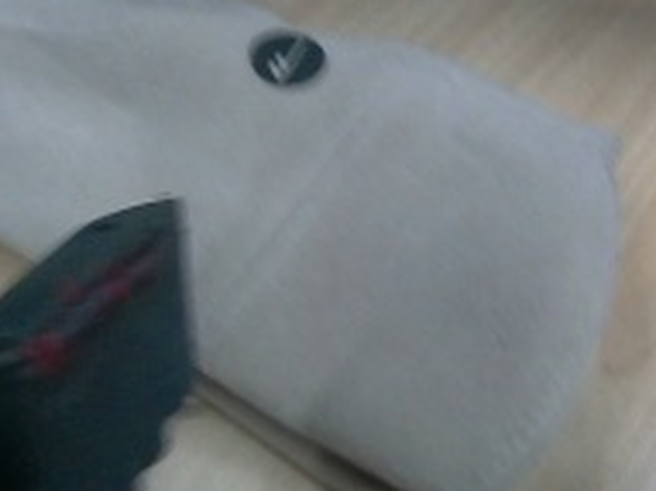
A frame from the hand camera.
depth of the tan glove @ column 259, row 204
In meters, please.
0.146 meters
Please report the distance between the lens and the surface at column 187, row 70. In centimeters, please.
16.6 centimeters
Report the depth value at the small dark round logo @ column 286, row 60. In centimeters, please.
16.4 centimeters
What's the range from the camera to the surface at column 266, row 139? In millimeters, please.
156 millimeters
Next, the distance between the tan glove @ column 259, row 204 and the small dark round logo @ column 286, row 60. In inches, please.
1.5 inches
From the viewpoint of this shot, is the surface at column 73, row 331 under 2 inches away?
no
